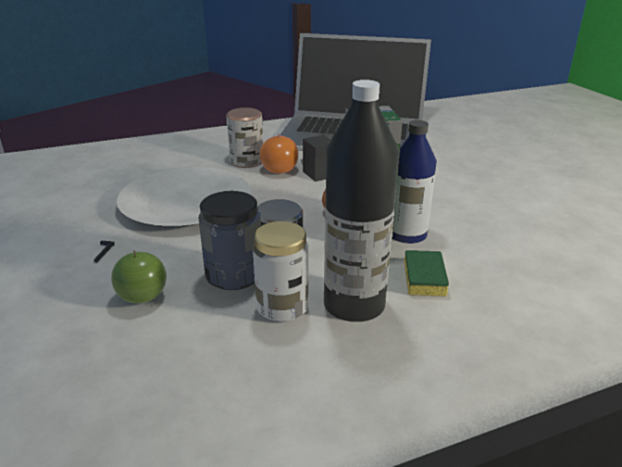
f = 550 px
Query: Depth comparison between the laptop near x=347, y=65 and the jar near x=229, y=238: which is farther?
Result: laptop
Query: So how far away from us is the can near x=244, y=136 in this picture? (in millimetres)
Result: 1148
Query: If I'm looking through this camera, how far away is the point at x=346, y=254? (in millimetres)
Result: 698
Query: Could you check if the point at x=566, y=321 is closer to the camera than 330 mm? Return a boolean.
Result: False
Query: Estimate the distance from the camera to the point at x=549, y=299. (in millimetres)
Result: 793
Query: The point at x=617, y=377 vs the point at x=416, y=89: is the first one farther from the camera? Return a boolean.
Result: False
